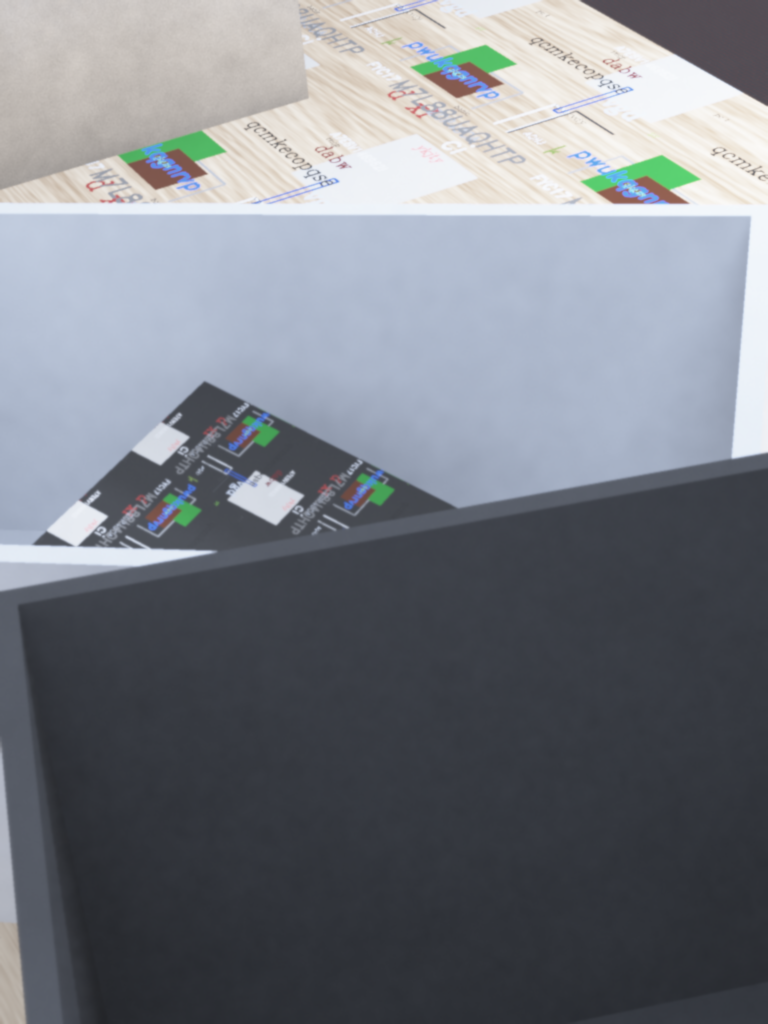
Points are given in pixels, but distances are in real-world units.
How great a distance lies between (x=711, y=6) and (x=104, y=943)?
3.310m

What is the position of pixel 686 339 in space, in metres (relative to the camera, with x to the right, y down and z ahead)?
(0.127, -0.072, 0.964)

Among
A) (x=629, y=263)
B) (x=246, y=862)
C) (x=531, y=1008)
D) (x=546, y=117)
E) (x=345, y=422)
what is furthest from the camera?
(x=546, y=117)

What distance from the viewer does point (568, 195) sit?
4.352 feet

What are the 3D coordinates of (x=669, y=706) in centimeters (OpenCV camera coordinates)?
(9.0, 6.2, 72.7)

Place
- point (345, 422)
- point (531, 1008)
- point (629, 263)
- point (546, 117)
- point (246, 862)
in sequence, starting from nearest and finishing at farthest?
point (246, 862) → point (531, 1008) → point (629, 263) → point (345, 422) → point (546, 117)

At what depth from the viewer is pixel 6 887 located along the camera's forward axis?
85.9 centimetres

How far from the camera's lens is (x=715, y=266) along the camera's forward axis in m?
0.942

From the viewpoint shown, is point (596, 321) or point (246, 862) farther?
point (596, 321)

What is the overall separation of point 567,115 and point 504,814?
76.2cm

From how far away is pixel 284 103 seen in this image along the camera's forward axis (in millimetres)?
1462

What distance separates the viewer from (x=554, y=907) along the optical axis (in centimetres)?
76.5

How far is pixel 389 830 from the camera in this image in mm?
732

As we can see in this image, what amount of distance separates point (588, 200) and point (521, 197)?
0.039 meters

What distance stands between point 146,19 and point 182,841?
785 millimetres

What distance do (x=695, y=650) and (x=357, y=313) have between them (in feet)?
1.036

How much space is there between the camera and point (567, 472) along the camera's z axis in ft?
3.321

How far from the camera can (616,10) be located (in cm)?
385.2

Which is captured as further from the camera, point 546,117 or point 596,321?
point 546,117

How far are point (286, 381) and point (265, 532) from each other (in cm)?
10.4

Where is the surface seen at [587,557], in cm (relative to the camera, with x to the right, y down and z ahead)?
(6.1, 1.4, 68.8)

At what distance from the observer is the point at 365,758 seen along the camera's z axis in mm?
714
